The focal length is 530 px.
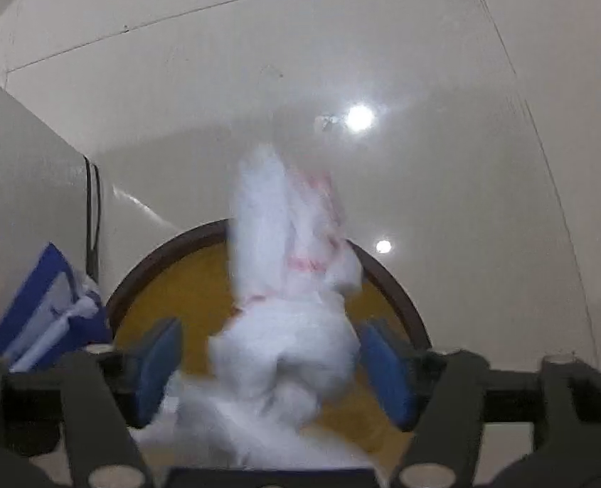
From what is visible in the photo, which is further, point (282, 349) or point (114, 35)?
point (114, 35)

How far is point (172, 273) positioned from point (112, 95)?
0.463m

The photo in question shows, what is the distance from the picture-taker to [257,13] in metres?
0.749

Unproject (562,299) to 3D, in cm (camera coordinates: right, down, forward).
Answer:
(31.1, 7.1, 57.6)

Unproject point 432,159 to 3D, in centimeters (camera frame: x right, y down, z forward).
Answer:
(16.6, -10.4, 64.6)

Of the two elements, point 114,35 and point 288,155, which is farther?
point 114,35

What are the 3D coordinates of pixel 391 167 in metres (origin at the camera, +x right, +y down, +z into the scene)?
(0.114, -0.094, 0.652)

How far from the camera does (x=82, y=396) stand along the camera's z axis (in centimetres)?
8.0

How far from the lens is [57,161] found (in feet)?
2.010

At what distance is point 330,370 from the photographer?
13.2 centimetres

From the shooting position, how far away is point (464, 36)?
2.238 ft

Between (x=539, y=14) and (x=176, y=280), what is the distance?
2.080ft

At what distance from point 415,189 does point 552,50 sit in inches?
11.74

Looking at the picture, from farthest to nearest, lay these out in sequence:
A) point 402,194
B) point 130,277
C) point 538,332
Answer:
point 402,194 → point 538,332 → point 130,277

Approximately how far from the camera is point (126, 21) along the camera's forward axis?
0.791m

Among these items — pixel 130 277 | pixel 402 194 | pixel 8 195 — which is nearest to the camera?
pixel 130 277

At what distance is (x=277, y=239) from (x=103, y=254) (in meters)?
0.588

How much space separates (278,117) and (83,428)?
65.6cm

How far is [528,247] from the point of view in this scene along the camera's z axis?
59.8cm

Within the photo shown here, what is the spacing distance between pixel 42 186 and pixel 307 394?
0.543m

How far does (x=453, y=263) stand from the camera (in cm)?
60.9

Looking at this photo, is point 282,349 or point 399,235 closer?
point 282,349

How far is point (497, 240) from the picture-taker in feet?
1.989
